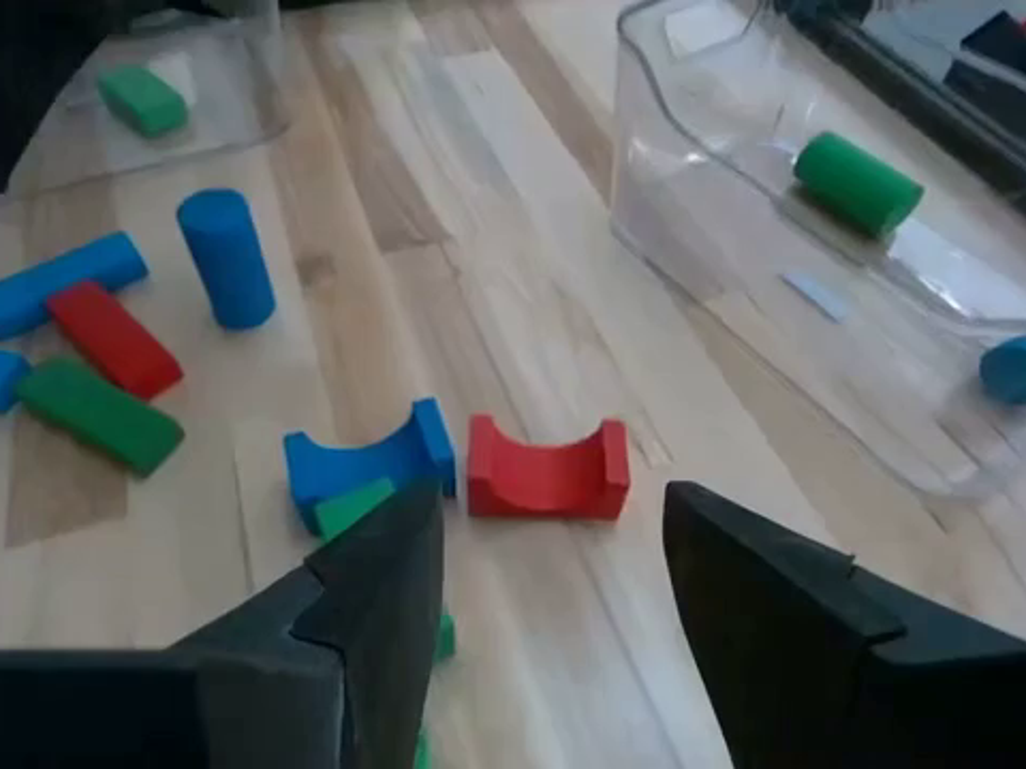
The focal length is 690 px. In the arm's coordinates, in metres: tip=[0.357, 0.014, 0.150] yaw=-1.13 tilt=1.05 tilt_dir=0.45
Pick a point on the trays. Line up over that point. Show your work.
Trays: pixel (826, 255)
Spot straight below the gripper: (538, 741)
Error right in the image ≈ 0.164 m
Error up in the image ≈ 0.239 m
Image right, in the arm's axes = (cos(yaw), sin(yaw)) = (cos(-1.13), sin(-1.13)) = (0.427, -0.904)
Image up, in the arm's axes = (-sin(yaw), cos(yaw)) = (0.904, 0.427)
Move = error right × image right + error up × image up = 0.164 × (0.427, -0.904) + 0.239 × (0.904, 0.427) = (0.286, -0.046) m
Target = tip + move = (0.357, 0.014) + (0.286, -0.046) = (0.643, -0.032) m
Distance to move = √(0.286² + (-0.046)²) = 0.290 m
Lined up already (within 0.02 m)? 0.290 ≥ 0.02, so no
